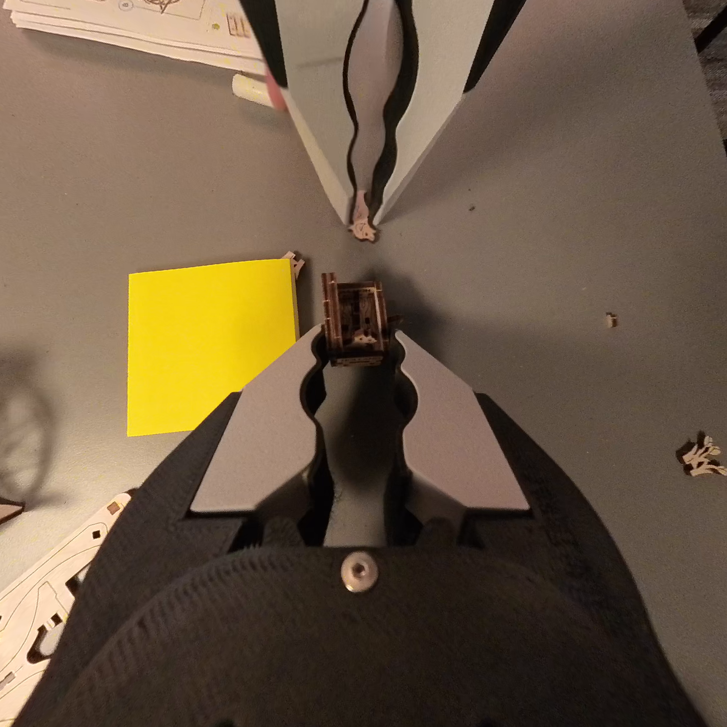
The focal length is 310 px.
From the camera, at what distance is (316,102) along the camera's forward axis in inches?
4.06

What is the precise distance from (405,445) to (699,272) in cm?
20.9

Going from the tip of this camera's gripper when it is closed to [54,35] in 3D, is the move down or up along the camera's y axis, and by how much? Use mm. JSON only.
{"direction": "up", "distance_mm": 168}

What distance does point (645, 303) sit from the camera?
0.16 m

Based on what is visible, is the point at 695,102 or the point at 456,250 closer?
the point at 456,250

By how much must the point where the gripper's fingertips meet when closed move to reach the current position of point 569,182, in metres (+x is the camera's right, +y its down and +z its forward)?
(0.117, -0.088, 0.021)

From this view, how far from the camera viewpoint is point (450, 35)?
94 millimetres

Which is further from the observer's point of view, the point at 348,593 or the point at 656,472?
the point at 656,472

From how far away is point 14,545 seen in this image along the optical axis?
0.434ft

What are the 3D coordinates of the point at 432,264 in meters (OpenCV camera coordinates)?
(0.037, -0.053, 0.162)

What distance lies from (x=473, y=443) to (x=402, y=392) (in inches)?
1.37

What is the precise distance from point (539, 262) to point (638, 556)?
15.1cm

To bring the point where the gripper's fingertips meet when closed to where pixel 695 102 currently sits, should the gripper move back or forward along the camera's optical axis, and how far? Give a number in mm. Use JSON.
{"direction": "forward", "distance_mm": 33}

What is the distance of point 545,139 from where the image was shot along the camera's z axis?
6.96 inches

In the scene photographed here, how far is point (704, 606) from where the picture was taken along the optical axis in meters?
0.14

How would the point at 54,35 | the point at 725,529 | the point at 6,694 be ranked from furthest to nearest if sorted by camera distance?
the point at 54,35, the point at 725,529, the point at 6,694

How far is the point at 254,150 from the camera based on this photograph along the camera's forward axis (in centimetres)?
16.7

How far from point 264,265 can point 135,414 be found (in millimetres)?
89

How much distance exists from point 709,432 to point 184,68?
0.34 m

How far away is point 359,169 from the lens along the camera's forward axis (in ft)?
0.55

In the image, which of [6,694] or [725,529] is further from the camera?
[725,529]

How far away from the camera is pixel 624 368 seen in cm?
15.8

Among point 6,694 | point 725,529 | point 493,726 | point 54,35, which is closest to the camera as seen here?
point 493,726

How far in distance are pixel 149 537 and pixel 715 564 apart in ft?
0.77

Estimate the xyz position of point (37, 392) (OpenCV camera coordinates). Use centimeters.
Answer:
(-15.2, 1.3, 14.2)

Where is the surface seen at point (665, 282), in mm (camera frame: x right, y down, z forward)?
(165, -44, 167)

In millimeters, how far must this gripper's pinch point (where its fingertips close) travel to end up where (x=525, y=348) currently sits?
84
